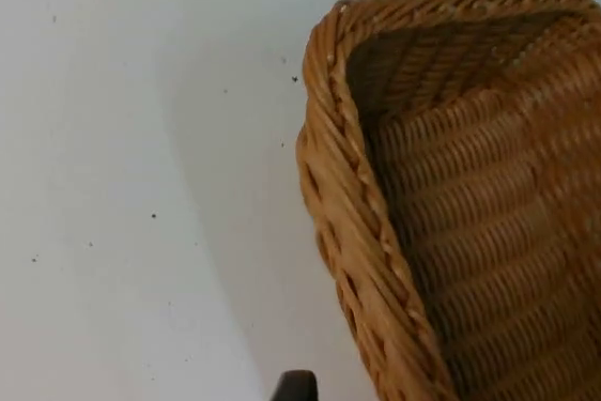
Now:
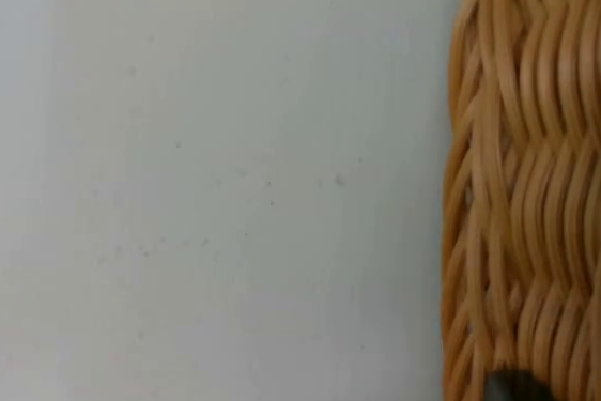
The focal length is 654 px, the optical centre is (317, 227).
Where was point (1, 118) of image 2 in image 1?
out of view
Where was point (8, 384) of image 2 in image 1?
out of view
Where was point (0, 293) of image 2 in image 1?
out of view
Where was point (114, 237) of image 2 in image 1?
out of view
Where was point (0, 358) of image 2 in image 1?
out of view
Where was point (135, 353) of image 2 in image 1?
out of view
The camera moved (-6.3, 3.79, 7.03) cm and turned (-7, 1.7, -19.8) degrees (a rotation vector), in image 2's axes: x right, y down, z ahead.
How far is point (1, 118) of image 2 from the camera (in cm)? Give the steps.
Match in image 1: out of view, so can't triangulate
Estimated depth ≈ 13.4 cm
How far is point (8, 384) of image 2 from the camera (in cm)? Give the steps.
Match in image 1: out of view, so can't triangulate
Estimated depth ≈ 13.9 cm
